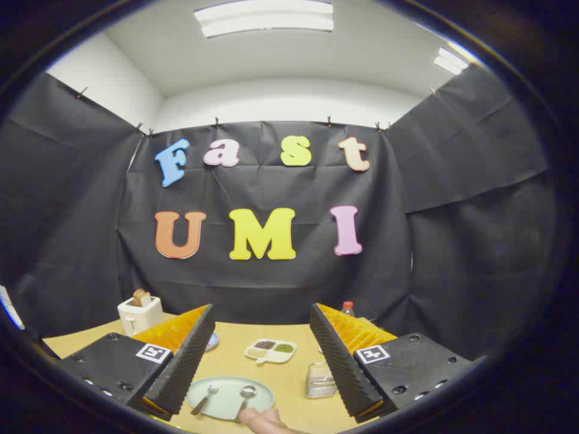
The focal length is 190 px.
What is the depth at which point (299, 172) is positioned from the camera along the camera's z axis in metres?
1.100

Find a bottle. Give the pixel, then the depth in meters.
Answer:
(347, 308), 0.529 meters

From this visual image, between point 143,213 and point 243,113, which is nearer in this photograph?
point 143,213

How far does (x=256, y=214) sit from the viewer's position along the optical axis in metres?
1.020

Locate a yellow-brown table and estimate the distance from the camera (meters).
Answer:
(231, 361), 0.413 meters

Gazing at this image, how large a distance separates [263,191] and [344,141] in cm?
67.0

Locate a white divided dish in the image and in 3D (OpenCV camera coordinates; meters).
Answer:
(270,351), at (-0.048, 0.510, 0.492)

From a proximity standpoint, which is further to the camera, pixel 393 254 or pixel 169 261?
pixel 393 254

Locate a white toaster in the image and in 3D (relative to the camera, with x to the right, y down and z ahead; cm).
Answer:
(140, 314), at (-45.4, 35.1, 38.8)

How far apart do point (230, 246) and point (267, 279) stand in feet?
0.896

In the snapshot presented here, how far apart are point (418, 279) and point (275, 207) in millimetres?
967

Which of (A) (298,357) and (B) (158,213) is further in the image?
(B) (158,213)

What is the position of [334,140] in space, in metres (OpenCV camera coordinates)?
(0.311, -0.584, 1.187)

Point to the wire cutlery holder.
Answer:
(319, 381)

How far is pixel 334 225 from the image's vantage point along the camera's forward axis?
1.041m

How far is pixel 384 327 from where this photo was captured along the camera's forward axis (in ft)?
2.895

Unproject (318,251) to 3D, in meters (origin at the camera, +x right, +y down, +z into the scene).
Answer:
(0.156, 0.207, 1.002)

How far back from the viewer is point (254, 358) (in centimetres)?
44.1

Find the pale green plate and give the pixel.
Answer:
[228,389]

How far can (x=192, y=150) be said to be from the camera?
42.42 inches

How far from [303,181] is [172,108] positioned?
1.706 m

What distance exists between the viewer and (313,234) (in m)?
1.023

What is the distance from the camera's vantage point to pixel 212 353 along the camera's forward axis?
0.447 metres
